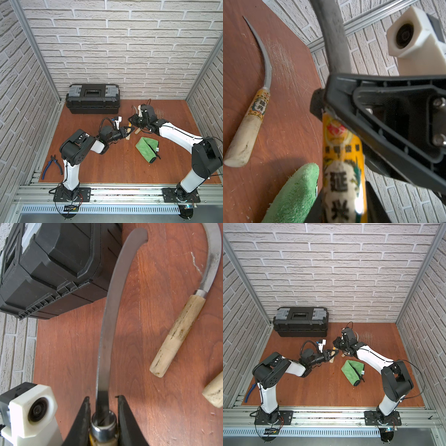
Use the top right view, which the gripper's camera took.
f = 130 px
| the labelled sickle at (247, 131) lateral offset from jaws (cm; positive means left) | 13.0 |
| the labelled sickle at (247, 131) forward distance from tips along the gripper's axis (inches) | 2.9 |
